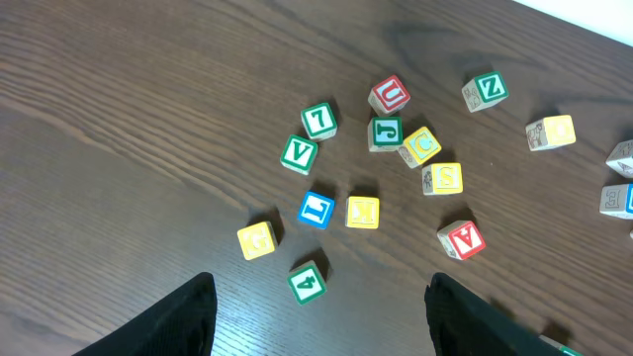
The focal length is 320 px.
Input: If a box is put right beside the pale-yellow-topped cube seen at (258, 241) on its left-hand side in the picture, is it horizontally closer to the pale yellow cube seen at (442, 182) than the pale-yellow-topped cube seen at (258, 241) is?
Output: No.
Input: Suppose the pale yellow cube seen at (442, 182) got nudged directly toward the pale-yellow-topped cube seen at (258, 241). Would it move to the left or right in the image?
Output: Left.
Input: After mirroring the image left-to-right, which would appear higher, the pale yellow cube seen at (442, 182) or the pale-yellow-topped cube seen at (258, 241)?
Output: The pale yellow cube.
Input: When a scanner sweeps this picture from top to bottom, does it reach the pale-yellow-topped cube seen at (258, 241) later than the pale yellow cube seen at (442, 182)?
Output: Yes.
